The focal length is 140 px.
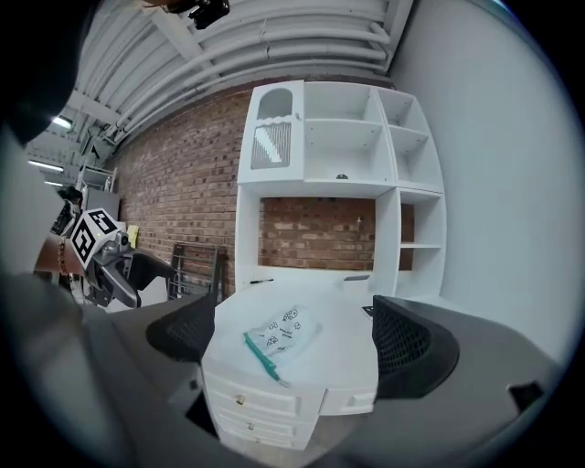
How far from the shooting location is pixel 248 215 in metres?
0.689

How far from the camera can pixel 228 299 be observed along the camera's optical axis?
1.726 feet

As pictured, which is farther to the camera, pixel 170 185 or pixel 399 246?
pixel 170 185

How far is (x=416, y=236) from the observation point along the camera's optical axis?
665 mm

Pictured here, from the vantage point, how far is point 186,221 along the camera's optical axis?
992 mm

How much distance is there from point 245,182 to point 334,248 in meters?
0.631

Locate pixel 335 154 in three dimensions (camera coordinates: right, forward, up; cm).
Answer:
(26.8, 77.5, 48.5)

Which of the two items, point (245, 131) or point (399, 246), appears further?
point (245, 131)

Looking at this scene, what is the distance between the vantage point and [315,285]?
74.2 cm

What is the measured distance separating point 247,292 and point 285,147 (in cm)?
69.8

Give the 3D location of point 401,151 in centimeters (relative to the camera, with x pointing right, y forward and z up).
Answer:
(68.8, 65.7, 50.5)

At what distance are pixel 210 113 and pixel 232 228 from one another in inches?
47.48

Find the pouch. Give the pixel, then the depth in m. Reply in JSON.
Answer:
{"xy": [281, 335], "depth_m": 0.302}

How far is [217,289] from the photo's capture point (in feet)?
2.672

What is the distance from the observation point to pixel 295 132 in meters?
0.549

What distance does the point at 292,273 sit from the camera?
791mm

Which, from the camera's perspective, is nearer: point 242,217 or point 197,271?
point 242,217

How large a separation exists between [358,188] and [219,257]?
0.915 m
